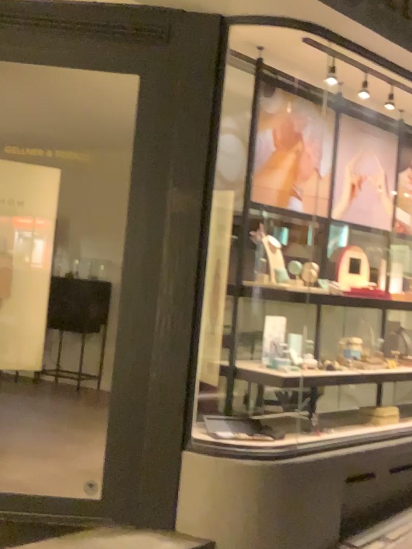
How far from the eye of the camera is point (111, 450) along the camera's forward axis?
12.6 feet

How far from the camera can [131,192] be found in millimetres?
3931

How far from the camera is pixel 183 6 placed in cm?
371

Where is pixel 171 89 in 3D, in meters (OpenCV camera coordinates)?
(-0.16, -0.85, 3.87)

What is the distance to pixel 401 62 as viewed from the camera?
14.2 ft

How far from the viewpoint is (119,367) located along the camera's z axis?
12.6 ft

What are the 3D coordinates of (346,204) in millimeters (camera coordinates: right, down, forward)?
(798, -400, 4891)

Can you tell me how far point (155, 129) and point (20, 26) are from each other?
77cm

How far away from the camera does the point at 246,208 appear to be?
4236 millimetres

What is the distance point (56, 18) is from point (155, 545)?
2.32 m

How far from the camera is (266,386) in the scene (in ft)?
14.8

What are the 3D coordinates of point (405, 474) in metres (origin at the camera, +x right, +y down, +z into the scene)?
(1.11, 1.11, 4.89)

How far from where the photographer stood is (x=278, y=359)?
4.44 metres

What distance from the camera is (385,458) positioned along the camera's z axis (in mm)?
4708
